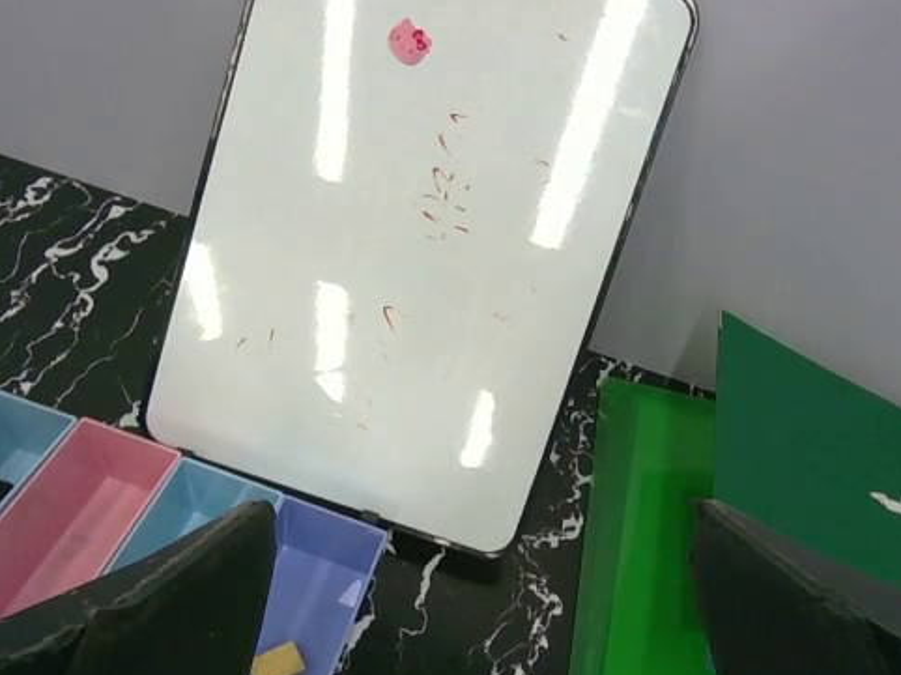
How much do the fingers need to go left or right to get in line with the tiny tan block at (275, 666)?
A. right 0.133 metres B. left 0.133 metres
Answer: B. left 0.133 metres
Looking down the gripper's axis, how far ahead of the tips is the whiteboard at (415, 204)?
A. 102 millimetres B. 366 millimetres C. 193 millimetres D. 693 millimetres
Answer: B. 366 millimetres
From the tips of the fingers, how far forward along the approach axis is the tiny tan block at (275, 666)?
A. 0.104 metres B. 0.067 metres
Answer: A. 0.104 metres
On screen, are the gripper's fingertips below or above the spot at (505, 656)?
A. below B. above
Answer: B. above
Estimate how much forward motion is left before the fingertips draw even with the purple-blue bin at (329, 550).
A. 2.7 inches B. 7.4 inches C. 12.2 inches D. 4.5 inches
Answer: B. 7.4 inches
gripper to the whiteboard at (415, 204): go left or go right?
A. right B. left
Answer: B. left
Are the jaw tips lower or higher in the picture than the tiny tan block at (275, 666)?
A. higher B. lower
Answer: A. higher
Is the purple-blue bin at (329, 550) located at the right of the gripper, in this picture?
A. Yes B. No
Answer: B. No
